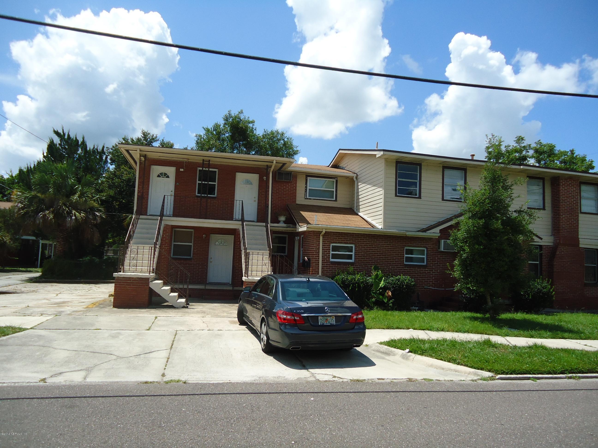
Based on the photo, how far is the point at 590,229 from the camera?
18828 mm

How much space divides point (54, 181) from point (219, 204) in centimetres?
1126

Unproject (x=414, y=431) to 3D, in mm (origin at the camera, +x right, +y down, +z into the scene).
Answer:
(1242, 2240, 4430)

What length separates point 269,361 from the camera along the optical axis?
7.41 meters

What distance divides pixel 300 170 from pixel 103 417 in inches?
606

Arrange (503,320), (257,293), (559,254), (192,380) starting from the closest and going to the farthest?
(192,380) → (257,293) → (503,320) → (559,254)

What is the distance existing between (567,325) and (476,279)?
118 inches

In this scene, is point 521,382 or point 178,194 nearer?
point 521,382

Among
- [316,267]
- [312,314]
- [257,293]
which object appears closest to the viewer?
[312,314]

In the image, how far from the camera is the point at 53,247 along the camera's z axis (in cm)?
3266

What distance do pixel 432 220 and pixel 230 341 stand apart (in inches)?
451

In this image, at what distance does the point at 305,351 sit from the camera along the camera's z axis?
8273 mm

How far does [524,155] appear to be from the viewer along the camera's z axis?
35031 millimetres

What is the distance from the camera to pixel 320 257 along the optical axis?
595 inches

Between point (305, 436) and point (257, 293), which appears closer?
point (305, 436)

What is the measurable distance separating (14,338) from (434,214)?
1492cm

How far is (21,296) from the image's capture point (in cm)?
1580

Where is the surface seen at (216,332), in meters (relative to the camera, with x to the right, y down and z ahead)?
(-1.93, 2.54, 9.64)

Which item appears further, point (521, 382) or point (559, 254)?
point (559, 254)

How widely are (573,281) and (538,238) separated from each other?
2.53m

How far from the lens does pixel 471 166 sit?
17750 millimetres

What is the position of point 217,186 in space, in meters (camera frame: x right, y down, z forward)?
(-3.69, -1.71, 18.52)

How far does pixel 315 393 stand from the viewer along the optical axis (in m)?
5.69
